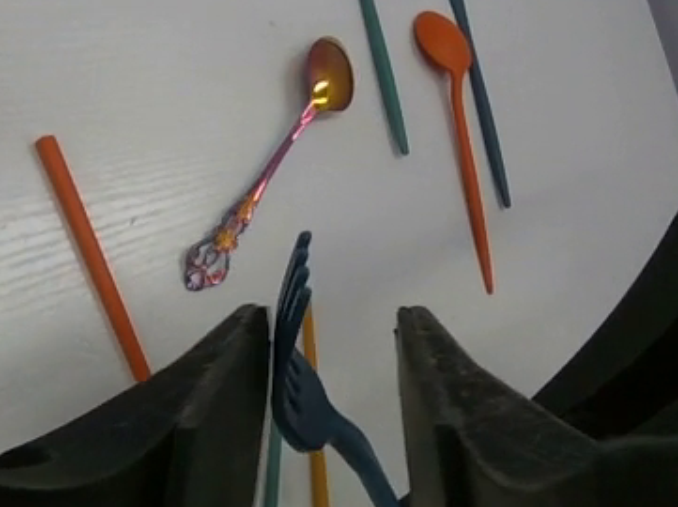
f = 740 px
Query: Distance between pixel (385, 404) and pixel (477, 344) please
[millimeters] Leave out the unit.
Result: 79
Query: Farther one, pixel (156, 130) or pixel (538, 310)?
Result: pixel (538, 310)
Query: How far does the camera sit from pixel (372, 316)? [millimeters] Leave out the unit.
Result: 377
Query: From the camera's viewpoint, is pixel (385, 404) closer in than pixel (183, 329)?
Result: no
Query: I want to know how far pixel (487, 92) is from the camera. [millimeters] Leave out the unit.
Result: 472
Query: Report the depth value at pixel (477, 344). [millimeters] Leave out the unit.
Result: 423
